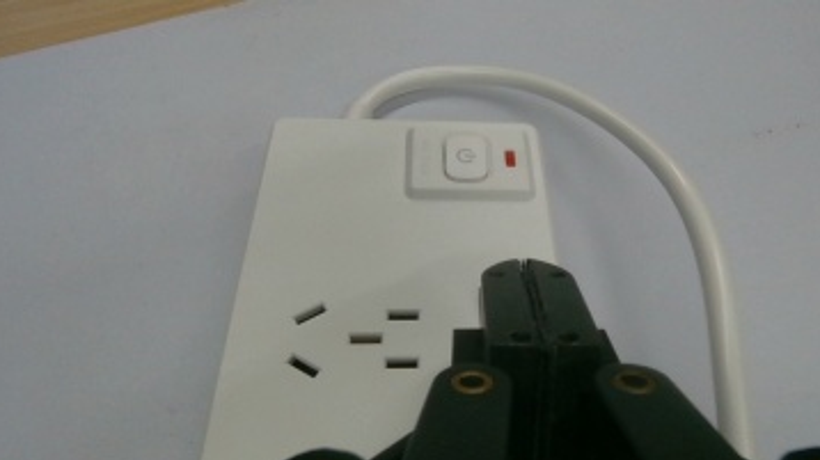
What is the distance between the camera and the white power strip?

approx. 14.5 cm

Give your best guess for how wide the switch button is.

approx. 1.3 cm

Distance of the switch button from the lens?

approx. 15.4 cm

